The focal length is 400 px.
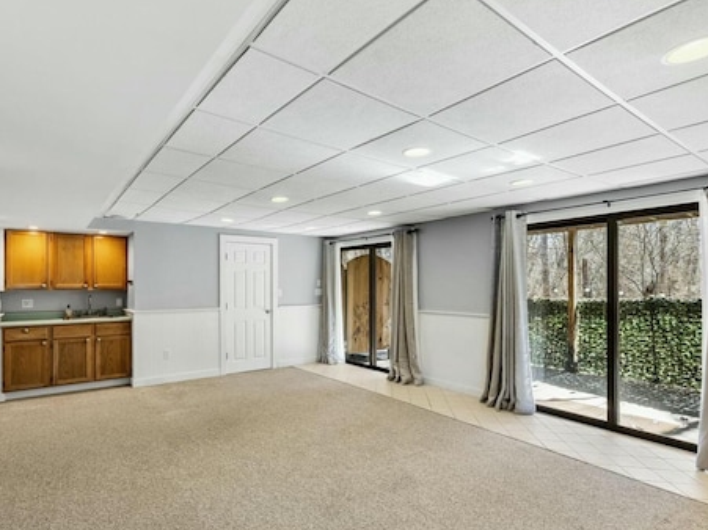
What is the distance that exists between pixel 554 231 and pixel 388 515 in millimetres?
3575

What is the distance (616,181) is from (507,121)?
2018mm

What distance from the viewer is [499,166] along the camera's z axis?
3.28 meters

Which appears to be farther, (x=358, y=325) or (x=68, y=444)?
(x=358, y=325)

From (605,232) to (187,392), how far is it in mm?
5049

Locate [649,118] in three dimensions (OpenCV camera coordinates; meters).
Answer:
(1.56, -0.78, 2.47)

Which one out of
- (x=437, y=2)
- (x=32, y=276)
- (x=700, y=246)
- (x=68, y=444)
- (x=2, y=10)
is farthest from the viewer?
(x=32, y=276)

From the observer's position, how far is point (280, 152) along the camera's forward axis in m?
2.71

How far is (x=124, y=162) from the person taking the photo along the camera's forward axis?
7.97 feet

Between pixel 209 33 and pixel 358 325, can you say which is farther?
pixel 358 325

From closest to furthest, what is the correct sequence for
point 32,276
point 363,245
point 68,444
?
1. point 68,444
2. point 32,276
3. point 363,245

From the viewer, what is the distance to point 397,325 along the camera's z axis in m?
6.02

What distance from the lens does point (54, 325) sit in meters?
4.60

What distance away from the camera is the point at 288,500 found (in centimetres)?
252

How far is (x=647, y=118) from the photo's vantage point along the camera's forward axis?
247cm

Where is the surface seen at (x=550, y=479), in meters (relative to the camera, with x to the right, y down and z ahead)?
(1.39, 1.56, 3.06)

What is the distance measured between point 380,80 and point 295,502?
249 centimetres

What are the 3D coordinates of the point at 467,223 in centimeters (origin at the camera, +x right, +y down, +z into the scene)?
(139, -51, 543)

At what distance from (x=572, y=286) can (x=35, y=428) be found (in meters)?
5.66

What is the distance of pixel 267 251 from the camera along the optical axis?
6684 mm

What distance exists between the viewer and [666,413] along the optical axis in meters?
4.10

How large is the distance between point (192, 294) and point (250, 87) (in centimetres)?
456

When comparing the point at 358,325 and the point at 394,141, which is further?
the point at 358,325
